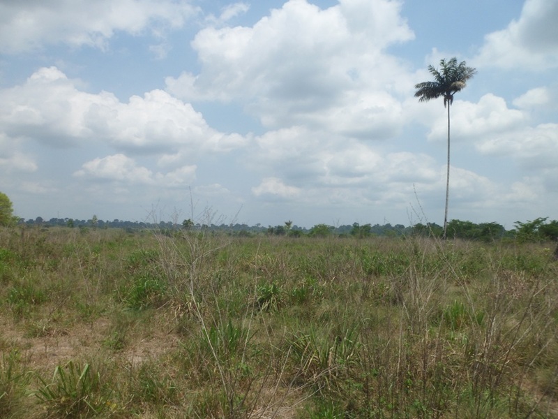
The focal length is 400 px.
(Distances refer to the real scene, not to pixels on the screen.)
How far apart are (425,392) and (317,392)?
1169 mm

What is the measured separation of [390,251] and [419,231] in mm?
4214

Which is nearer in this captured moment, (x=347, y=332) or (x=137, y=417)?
(x=137, y=417)

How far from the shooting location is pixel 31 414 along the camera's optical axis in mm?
3240

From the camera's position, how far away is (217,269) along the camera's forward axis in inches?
296

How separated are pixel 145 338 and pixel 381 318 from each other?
3164mm

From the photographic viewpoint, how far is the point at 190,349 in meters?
4.50

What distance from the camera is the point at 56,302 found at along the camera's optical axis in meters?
6.59

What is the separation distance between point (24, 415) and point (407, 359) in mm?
3161

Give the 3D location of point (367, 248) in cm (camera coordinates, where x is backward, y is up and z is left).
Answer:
(-1084, -105, -236)

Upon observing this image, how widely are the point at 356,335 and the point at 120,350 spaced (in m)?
2.92

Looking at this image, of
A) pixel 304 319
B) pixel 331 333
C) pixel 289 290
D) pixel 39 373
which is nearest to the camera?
pixel 39 373

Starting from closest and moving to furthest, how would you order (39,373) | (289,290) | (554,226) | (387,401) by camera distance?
(387,401)
(39,373)
(289,290)
(554,226)

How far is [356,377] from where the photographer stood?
3842 millimetres

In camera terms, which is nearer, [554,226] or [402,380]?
[402,380]

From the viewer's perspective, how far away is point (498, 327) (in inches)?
134

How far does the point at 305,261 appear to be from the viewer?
8.93 metres

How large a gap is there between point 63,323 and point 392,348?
4.67 meters

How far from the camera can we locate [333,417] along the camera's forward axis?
3188mm

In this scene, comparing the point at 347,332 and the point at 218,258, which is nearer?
the point at 347,332

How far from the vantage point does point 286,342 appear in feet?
14.8

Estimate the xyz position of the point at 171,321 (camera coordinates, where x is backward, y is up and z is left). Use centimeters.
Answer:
(-605, -167, 161)

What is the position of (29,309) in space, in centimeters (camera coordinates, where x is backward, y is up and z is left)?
(-621, -153, 383)
